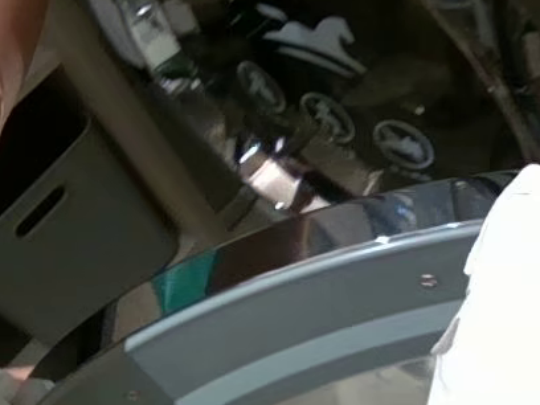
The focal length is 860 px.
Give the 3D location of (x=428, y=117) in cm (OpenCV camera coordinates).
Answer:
(12.5, -6.9, 69.6)

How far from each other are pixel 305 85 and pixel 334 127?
0.154 ft

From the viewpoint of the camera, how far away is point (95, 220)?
161.2cm

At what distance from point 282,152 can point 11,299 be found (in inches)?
30.53

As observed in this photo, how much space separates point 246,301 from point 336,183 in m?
0.535

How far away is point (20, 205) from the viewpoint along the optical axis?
149.3cm

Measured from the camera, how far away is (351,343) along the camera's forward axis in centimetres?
36.4

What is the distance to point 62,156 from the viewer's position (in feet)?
5.017

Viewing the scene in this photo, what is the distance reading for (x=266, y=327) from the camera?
35.9 centimetres

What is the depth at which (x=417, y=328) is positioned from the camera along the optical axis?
1.169 feet

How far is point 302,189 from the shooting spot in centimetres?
91.1

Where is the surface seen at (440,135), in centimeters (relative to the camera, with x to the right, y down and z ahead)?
(13.6, -5.5, 70.2)

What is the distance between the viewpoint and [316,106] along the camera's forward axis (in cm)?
81.8

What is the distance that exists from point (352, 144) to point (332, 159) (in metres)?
0.052

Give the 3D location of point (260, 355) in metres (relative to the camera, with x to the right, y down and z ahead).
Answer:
(-0.004, 0.063, 0.369)

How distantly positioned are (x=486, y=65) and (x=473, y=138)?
0.316 feet

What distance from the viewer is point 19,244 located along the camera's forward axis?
1506 millimetres
